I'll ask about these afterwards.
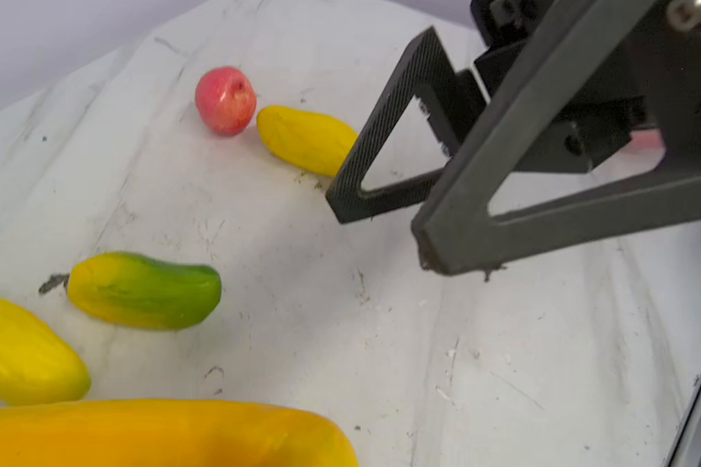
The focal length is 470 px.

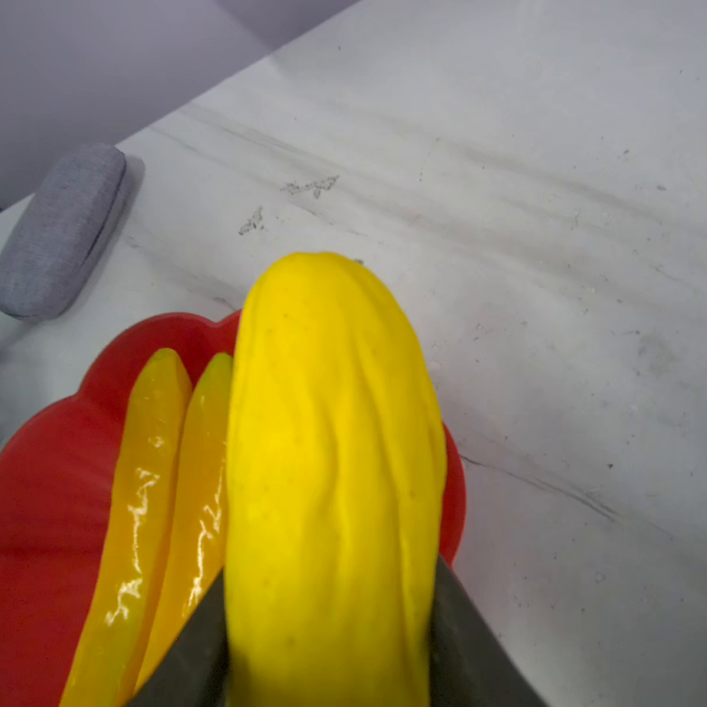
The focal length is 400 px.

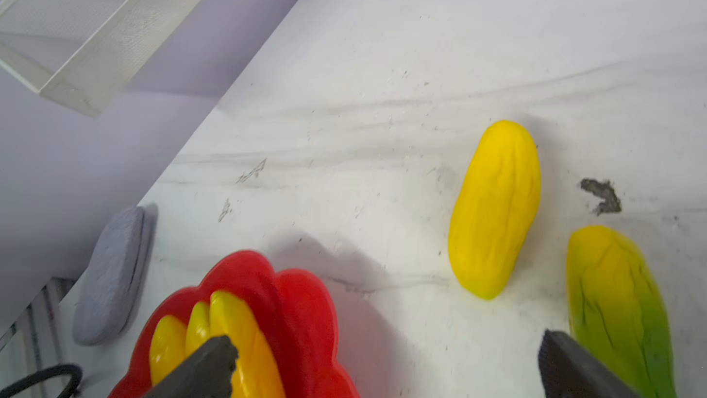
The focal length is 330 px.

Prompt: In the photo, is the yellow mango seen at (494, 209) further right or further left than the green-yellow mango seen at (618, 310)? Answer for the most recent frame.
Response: left

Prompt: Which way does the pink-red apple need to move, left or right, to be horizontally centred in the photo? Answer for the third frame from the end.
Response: right

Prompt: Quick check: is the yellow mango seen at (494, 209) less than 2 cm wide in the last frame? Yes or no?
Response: no

